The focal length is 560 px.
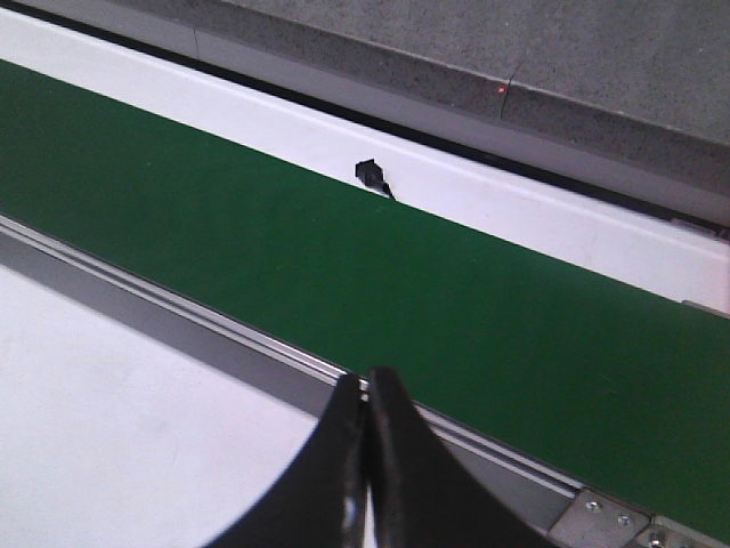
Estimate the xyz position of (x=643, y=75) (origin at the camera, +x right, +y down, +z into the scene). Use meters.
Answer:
(0.256, -0.167, 0.514)

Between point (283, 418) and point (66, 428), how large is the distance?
135 mm

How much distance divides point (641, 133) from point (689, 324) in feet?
0.62

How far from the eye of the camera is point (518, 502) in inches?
12.82

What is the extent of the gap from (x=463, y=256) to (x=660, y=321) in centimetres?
12.8

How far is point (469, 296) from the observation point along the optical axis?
0.36 m

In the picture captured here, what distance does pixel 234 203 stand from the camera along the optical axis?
0.41 meters

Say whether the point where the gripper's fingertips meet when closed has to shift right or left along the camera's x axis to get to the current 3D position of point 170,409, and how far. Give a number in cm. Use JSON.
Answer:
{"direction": "left", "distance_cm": 12.8}

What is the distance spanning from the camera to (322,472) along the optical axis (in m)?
0.08

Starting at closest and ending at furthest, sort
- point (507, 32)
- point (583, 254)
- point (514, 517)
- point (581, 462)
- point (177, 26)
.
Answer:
point (514, 517)
point (581, 462)
point (583, 254)
point (507, 32)
point (177, 26)

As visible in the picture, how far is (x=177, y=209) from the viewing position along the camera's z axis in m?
0.40

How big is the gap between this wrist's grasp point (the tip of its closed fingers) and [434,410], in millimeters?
199

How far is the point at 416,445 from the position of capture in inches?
3.25

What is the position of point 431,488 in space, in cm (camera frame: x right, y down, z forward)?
(0.9, 2.9, 7.2)

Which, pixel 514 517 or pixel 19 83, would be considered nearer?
pixel 514 517

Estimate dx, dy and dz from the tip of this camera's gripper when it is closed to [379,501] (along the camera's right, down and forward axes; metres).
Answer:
(0.000, 0.006, -0.028)

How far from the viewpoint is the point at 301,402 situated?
365 mm

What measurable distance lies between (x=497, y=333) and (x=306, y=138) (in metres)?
0.33

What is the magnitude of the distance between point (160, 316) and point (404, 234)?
0.18m

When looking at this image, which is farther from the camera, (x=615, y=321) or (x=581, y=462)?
(x=615, y=321)

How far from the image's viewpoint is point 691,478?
0.29 m

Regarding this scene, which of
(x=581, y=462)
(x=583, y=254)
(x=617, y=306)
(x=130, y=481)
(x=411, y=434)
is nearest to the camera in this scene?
(x=411, y=434)

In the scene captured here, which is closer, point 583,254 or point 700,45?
point 583,254

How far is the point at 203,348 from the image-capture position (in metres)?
0.38

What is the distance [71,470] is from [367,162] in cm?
34.6

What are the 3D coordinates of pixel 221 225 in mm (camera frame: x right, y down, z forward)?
(-98, -25, 393)

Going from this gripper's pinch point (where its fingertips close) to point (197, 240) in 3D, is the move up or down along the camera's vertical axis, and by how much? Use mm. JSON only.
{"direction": "up", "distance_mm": 46}
